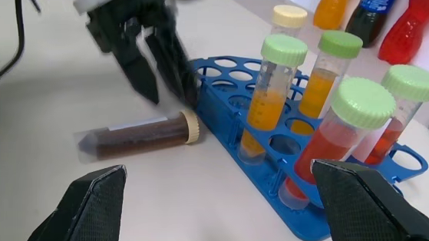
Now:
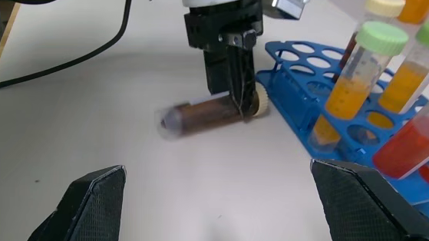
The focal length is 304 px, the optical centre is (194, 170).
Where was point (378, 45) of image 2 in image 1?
[280, 57]
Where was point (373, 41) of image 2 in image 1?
[275, 54]
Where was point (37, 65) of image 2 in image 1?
out of view
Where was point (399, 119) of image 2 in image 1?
[317, 124]
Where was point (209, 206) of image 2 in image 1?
[136, 239]
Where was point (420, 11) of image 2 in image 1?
[337, 17]
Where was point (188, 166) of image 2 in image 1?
hidden
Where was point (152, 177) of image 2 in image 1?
hidden
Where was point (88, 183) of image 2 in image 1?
on the gripper
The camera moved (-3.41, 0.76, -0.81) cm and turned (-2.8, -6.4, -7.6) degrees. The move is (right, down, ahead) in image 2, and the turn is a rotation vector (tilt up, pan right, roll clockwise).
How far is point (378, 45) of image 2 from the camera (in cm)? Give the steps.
Match in image 1: (280, 57)
Lens distortion: small
With the camera's turn undone = (280, 57) rotated by (2.8, 6.4, 7.6) degrees = (336, 50)
Shift in x = 336 - 378 = -42 px
Pixels from centre = 336 - 194 = 142 px
Depth = (focal length * move right - pixels from centre * move ahead) / shift = (304 * (-3.41) - 142 * (-0.81)) / (-42) = (-1036.64 - (-115.02)) / (-42) = -921.62 / (-42) = 21.9 cm
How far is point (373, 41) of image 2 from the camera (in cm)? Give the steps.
Match in image 1: (275, 54)
Lens distortion: small
With the camera's turn undone = (275, 54) rotated by (2.8, 6.4, 7.6) degrees = (331, 46)
Shift in x = 331 - 373 = -42 px
Pixels from centre = 331 - 194 = 137 px
Depth = (focal length * move right - pixels from centre * move ahead) / shift = (304 * (-3.41) - 137 * (-0.81)) / (-42) = (-1036.64 - (-110.97)) / (-42) = -925.67 / (-42) = 22.0 cm
